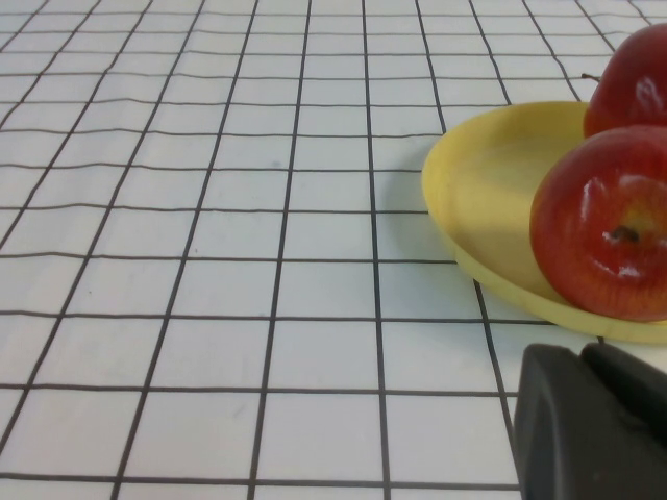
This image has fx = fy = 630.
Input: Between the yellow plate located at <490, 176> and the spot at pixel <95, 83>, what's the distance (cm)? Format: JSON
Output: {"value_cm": 29.6}
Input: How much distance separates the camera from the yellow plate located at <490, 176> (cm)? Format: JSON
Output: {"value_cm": 36.6}
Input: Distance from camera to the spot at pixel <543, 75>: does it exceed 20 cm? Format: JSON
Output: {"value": true}
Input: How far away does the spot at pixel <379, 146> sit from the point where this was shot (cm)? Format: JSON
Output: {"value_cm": 39.7}
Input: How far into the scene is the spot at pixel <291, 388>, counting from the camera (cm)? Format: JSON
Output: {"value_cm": 26.1}
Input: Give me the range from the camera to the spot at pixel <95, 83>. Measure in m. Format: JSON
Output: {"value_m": 0.468}
